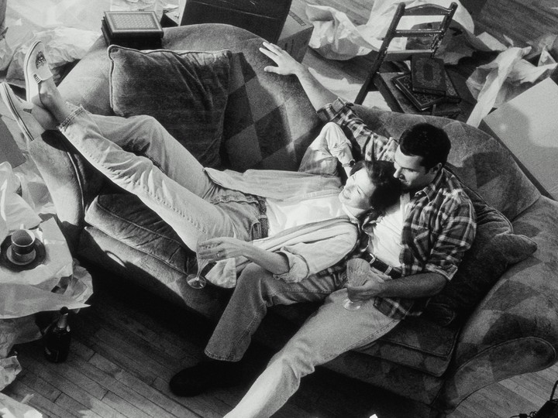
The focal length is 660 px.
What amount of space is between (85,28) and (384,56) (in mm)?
1567

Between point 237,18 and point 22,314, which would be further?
point 237,18

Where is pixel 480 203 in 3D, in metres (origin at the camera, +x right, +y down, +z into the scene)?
(0.72, -0.02, 2.40)

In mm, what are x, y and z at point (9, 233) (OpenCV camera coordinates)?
(-877, 80, 2138)

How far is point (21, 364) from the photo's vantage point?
86.1 inches

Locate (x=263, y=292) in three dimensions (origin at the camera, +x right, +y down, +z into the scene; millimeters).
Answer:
(-49, 271, 2158)

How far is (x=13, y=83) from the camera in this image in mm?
3105

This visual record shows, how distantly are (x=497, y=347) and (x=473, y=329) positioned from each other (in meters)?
0.10

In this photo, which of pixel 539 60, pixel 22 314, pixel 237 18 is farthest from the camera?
pixel 539 60

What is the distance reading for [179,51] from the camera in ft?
8.04

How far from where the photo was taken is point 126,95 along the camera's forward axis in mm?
2293

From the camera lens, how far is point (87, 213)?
7.38 feet

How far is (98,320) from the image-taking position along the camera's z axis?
2.40 meters

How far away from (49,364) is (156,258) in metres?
0.51

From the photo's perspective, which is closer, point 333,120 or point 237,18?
point 333,120

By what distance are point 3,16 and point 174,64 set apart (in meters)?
1.44

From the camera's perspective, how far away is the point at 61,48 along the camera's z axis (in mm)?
3165

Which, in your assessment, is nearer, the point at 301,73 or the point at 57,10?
the point at 301,73

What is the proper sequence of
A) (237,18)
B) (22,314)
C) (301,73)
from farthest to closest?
(237,18), (301,73), (22,314)

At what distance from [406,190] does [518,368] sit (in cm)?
67

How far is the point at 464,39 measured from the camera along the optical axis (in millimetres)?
4407

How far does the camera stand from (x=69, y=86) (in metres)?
2.29

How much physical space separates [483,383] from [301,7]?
2.45 metres
